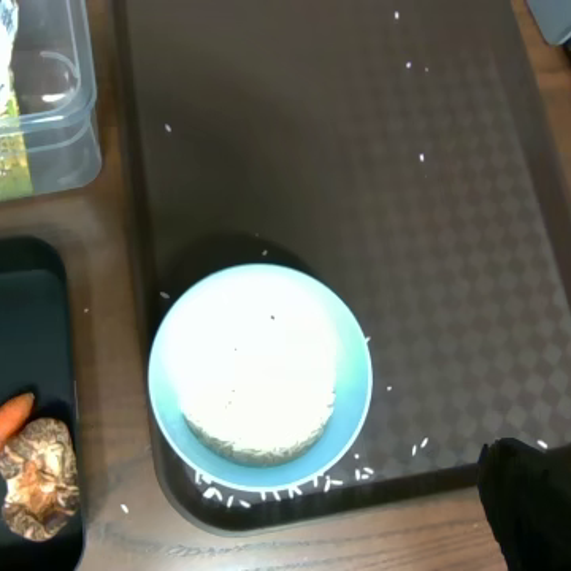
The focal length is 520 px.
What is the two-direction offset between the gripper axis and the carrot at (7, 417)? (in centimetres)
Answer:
left by 12.7, down by 11.8
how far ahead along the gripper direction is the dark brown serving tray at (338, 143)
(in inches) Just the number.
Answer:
11.6
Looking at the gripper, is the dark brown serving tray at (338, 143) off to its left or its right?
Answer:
right
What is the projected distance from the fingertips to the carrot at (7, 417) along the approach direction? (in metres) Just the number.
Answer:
0.151
